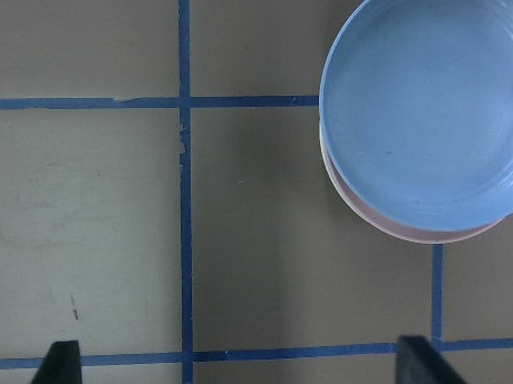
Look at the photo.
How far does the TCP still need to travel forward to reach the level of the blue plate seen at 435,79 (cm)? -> Estimated 31.7 cm.
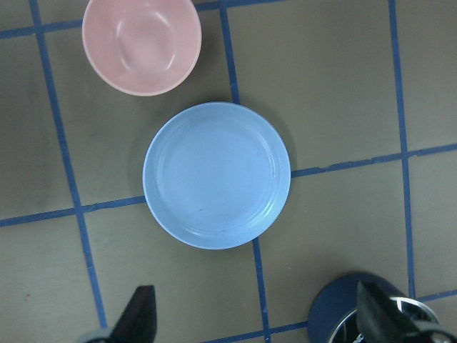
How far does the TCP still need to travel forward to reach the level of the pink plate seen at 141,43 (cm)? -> Estimated 29.3 cm.
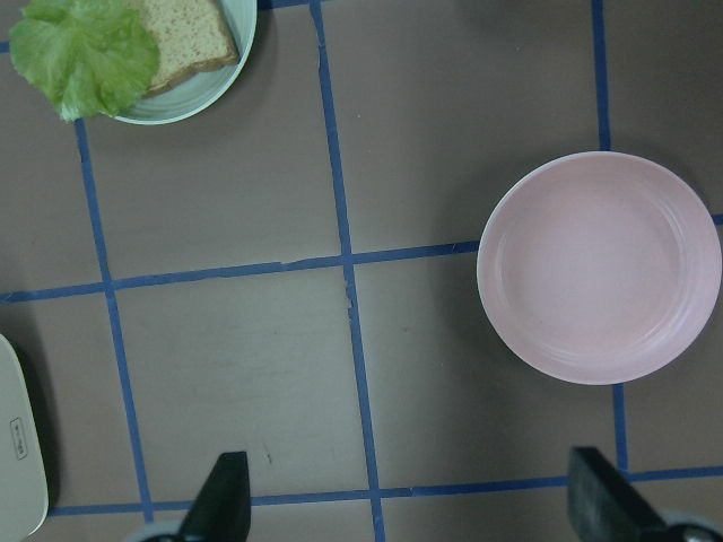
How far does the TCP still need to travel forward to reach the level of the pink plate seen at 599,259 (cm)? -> Estimated 32.3 cm.
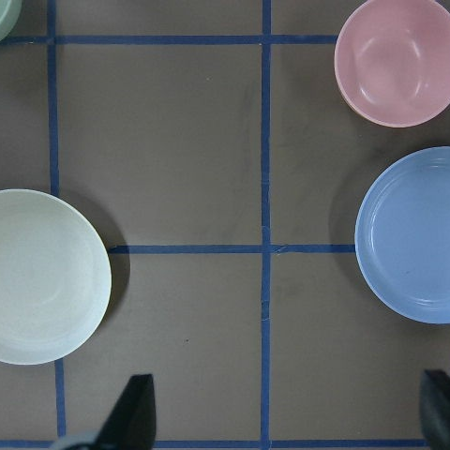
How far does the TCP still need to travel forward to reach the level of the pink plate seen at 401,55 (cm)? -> Estimated 35.7 cm.
